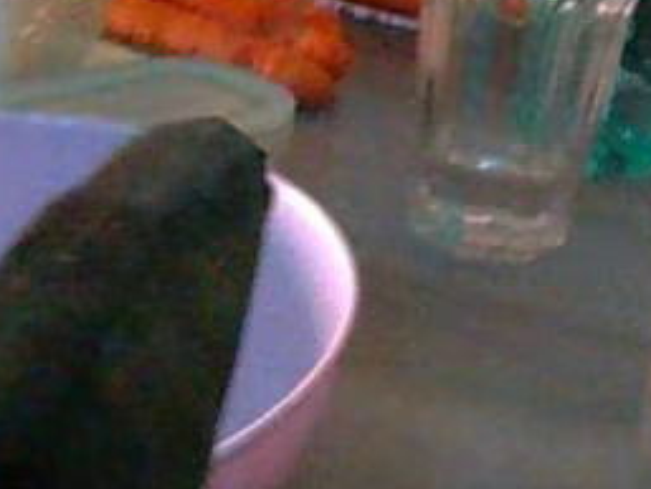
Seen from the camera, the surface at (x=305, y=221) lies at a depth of 22 centimeters.
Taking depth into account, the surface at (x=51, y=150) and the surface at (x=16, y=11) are 9 centimeters apart.
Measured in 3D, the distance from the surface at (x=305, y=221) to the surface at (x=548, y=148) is 14 centimeters.
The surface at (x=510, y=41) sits 32 centimeters from the camera.
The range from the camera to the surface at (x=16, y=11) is 32 centimeters.
